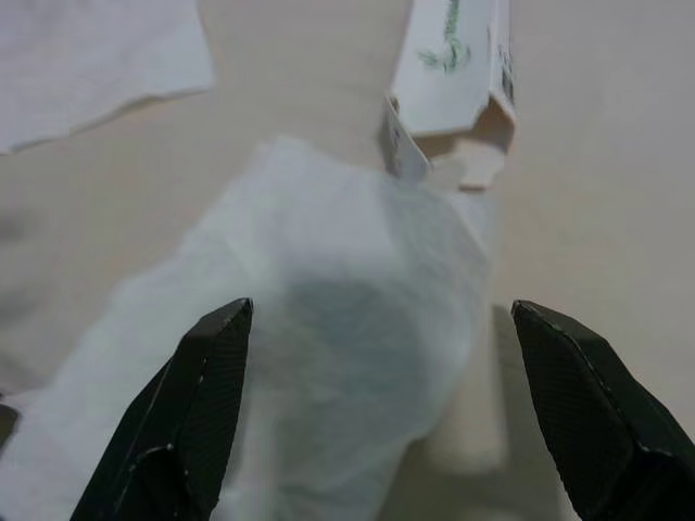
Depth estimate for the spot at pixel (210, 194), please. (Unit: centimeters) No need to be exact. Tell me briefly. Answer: 15 cm.
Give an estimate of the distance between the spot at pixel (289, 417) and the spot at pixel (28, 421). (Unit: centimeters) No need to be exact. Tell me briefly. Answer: 7 cm
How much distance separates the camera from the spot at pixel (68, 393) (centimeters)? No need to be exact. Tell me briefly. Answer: 12 cm or so.
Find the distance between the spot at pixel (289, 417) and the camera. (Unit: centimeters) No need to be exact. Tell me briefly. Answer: Roughly 11 cm from the viewpoint.
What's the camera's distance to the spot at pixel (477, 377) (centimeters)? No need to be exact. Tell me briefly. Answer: That's 12 cm.
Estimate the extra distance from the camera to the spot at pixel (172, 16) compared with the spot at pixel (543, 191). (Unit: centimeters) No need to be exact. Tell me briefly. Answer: 5 cm.
